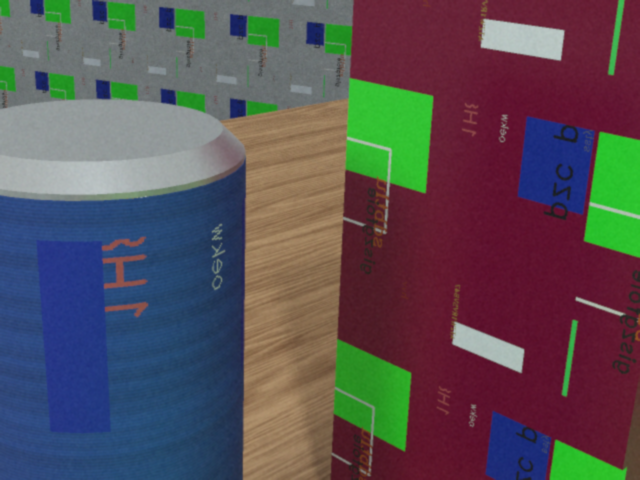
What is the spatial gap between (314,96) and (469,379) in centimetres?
255.4

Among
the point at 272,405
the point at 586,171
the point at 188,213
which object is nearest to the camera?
the point at 188,213

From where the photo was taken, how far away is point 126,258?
0.485 feet

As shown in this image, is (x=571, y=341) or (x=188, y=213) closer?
(x=188, y=213)

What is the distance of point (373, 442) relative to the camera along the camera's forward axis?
25.2 centimetres

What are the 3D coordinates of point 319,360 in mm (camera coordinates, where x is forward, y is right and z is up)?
(373, 0, -48)

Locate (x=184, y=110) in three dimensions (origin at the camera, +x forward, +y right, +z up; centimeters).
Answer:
(18.0, -2.6, 2.5)

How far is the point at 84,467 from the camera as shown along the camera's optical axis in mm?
159

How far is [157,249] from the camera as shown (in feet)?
0.491

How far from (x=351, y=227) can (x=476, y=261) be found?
38mm

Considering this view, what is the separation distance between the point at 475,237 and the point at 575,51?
0.048m

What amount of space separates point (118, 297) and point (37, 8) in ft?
10.309

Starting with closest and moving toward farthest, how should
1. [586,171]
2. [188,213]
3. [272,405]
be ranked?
[188,213] < [586,171] < [272,405]

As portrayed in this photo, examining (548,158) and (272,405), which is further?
(272,405)

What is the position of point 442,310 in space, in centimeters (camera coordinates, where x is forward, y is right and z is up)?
(22.4, 2.9, -1.7)

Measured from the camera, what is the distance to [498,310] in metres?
0.213

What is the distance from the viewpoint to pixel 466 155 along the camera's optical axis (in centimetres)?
20.9

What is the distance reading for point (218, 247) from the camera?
0.160 metres

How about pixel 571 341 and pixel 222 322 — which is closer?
pixel 222 322

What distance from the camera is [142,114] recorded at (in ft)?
0.576

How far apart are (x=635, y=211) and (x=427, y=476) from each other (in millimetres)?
93

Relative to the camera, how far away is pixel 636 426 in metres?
0.198
